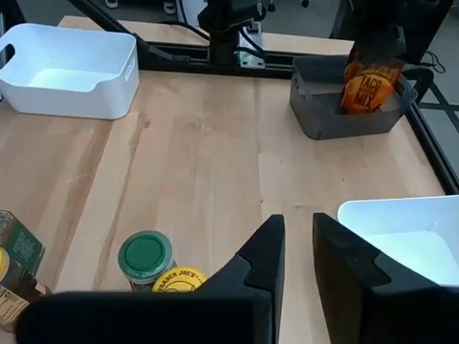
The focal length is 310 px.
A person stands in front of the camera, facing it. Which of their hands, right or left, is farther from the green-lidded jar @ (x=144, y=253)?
Left
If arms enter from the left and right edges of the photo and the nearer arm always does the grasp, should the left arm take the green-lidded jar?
Yes
